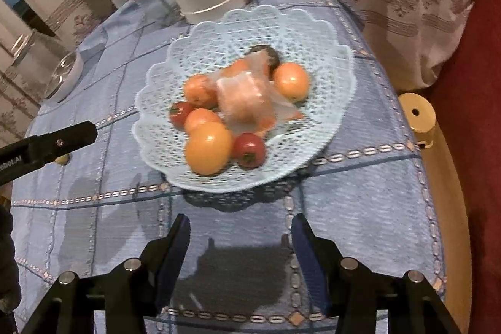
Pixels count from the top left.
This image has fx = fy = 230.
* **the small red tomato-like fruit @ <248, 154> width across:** 27 mm
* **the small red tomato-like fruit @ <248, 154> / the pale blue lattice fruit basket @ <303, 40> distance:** 140 mm
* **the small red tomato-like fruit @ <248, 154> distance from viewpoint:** 186 mm
